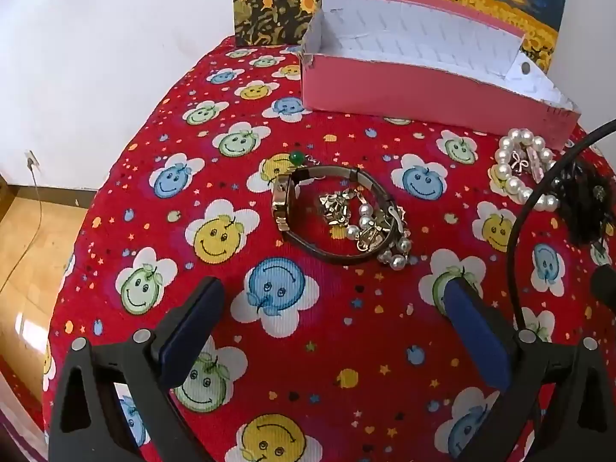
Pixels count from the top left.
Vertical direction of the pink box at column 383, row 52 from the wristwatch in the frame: up
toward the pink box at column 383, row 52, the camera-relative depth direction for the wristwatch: farther
